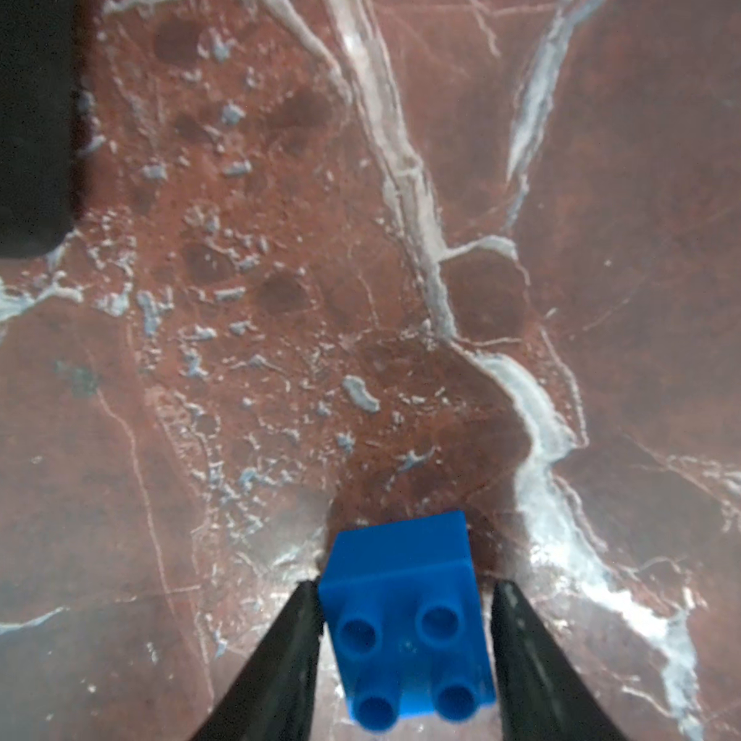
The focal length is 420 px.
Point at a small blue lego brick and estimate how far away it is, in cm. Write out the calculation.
Position in the image: (399, 595)
Endpoints: (331, 639), (481, 612)
Size in the image = √((481 − 331)² + (639 − 612)²) = 152 px
Actual size ≈ 3.0 cm
Depth = focal length × actual size / size in the image = 420 × 3.0 / 152 = 8.3 cm
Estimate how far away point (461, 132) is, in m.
0.09
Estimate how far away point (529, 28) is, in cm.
8.4
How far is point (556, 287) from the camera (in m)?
0.09
